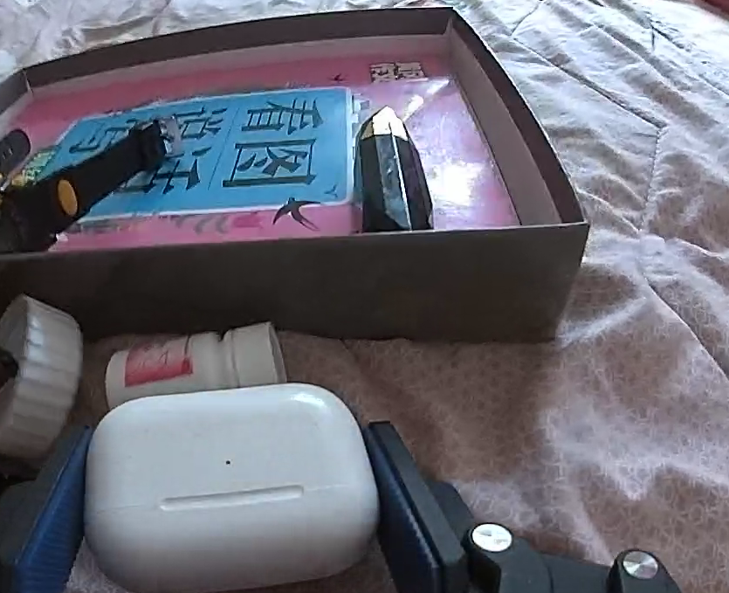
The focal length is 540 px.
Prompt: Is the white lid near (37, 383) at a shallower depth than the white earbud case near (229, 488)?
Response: nope

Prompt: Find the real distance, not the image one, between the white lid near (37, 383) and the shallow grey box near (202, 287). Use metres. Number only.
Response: 0.054

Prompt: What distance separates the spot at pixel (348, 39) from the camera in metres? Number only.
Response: 0.308

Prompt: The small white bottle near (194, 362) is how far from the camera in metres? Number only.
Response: 0.131

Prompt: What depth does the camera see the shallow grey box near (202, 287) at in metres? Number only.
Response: 0.144

